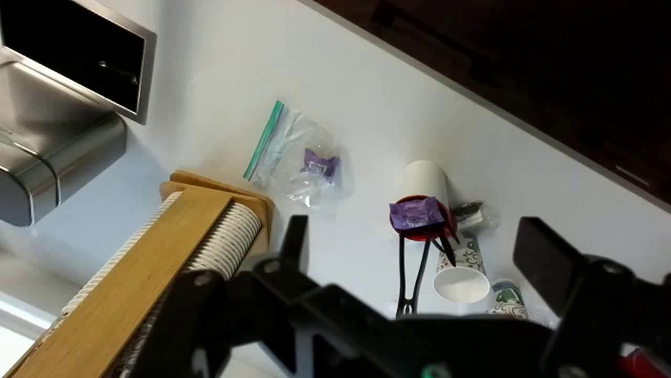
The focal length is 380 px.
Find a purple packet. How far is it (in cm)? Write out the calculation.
Pixel: (415, 213)
Edges: (391, 218), (439, 209)
Size in the image = √((439 - 391)² + (218 - 209)²) = 49 px
Real size ≈ 7.0 cm
Distance = focal length × real size / size in the image = 380 × 7.0 / 49 = 54.3 cm
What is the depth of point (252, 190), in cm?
75.4
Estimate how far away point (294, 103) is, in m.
0.622
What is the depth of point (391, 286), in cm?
83.1
